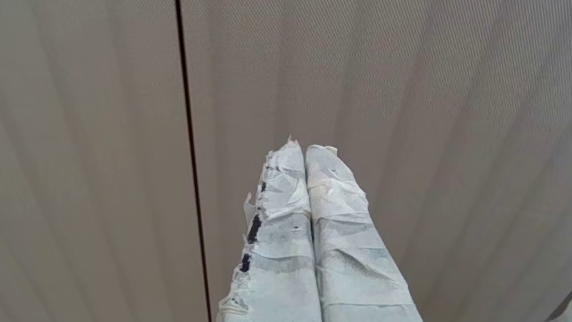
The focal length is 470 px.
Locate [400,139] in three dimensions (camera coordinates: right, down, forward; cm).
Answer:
(8.3, -1.5, 34.4)

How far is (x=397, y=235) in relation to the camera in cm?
41.9

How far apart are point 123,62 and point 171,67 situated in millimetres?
28

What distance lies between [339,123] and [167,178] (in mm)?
132

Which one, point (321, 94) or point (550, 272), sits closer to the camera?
point (321, 94)

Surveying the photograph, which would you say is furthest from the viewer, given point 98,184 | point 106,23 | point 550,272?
point 550,272

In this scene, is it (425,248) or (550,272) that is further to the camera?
(550,272)

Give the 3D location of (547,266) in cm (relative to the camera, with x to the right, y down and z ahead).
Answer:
(27.2, 11.0, 48.5)

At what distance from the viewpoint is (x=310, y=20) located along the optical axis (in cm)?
27.5

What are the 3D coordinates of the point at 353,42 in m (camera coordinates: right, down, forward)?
(0.040, -0.071, 0.288)

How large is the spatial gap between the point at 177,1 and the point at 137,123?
0.288 ft

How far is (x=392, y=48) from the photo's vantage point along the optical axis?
29.4 cm

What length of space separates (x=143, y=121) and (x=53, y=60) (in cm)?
6.4

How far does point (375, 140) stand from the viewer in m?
0.342

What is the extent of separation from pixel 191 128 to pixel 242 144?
3.8cm

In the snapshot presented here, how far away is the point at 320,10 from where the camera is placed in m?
0.272

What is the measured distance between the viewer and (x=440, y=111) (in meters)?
0.331

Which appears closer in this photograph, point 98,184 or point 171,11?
point 171,11

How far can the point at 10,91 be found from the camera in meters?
0.279

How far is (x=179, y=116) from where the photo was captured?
1.006ft

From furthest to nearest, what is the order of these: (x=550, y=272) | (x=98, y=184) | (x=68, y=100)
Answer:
(x=550, y=272) > (x=98, y=184) > (x=68, y=100)

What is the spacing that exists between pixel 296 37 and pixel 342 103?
2.31 inches

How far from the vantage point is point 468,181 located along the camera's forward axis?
15.09 inches
